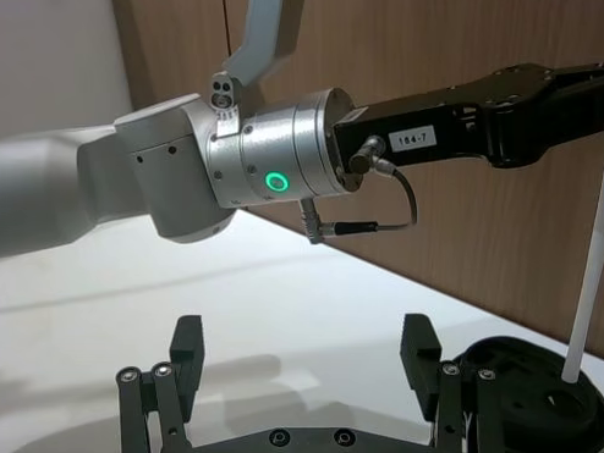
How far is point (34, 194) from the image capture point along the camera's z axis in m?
0.27

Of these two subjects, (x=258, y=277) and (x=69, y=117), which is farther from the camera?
(x=69, y=117)

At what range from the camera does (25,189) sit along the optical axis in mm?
264

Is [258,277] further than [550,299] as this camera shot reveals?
Yes

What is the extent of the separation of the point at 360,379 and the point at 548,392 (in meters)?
0.19

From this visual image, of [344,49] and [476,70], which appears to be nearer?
[476,70]

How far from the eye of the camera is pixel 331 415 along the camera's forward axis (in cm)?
40.3

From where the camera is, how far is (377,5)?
479mm

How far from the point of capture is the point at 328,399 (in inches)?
16.45

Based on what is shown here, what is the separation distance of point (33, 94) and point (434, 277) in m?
0.73

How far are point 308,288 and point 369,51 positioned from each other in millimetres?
272

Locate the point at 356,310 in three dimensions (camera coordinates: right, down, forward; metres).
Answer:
(0.059, 0.092, 0.528)

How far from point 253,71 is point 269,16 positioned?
0.098 feet

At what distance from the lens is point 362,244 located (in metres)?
0.62

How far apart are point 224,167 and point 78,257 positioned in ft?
1.56

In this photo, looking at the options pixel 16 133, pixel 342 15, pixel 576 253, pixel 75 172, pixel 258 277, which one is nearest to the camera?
pixel 75 172

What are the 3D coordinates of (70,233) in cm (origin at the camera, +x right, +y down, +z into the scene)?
(-14.3, 0.5, 28.7)

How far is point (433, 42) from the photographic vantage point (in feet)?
1.49

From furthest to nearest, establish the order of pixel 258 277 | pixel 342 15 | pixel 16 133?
1. pixel 16 133
2. pixel 258 277
3. pixel 342 15

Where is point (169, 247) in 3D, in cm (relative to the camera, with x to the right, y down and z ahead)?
(-18.9, 3.0, 67.5)

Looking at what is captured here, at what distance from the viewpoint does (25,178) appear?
264 mm

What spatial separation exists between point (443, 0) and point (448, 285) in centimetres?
29.3

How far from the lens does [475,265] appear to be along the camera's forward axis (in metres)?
0.51
